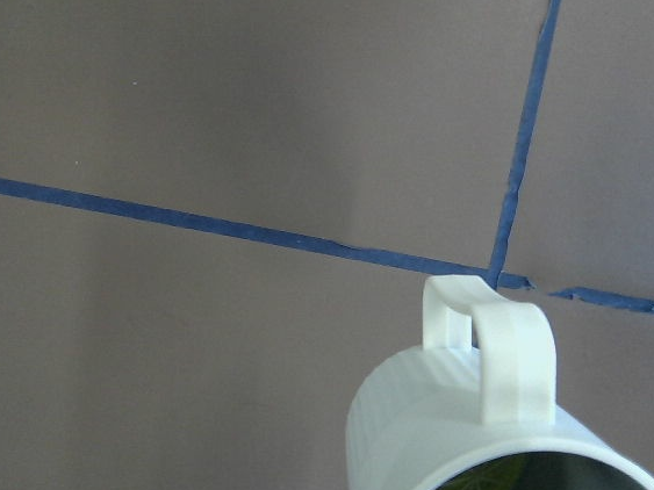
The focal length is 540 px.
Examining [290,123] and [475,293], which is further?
[290,123]

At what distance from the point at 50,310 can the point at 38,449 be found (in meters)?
0.10

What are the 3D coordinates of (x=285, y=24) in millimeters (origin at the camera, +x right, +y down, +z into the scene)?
(-26, -137, 340)

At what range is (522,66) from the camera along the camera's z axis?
1.162 feet

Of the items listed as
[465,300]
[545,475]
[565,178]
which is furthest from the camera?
[565,178]

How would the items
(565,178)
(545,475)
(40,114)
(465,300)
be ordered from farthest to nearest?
1. (565,178)
2. (40,114)
3. (545,475)
4. (465,300)

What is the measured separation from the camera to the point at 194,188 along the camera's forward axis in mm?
346

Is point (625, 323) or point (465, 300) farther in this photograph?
point (625, 323)

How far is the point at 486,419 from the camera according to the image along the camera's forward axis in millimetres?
132

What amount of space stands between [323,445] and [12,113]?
0.29 m

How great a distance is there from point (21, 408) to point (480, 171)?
1.116ft

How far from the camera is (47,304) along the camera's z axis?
34.6 centimetres

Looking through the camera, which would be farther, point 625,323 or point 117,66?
point 625,323

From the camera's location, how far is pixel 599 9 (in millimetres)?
354

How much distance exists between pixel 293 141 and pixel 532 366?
0.25 meters

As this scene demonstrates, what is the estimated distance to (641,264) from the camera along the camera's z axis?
0.37 metres

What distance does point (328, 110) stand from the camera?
347 millimetres

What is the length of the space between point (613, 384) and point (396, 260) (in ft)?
0.60

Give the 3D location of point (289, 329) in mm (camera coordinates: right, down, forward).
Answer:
(-25, 56, 360)

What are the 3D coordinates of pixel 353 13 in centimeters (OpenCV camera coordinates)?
(1.7, -14.5, 34.3)

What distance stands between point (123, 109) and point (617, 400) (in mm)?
389

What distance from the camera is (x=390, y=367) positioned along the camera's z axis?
0.647ft

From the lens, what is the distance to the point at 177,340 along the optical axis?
0.35 m
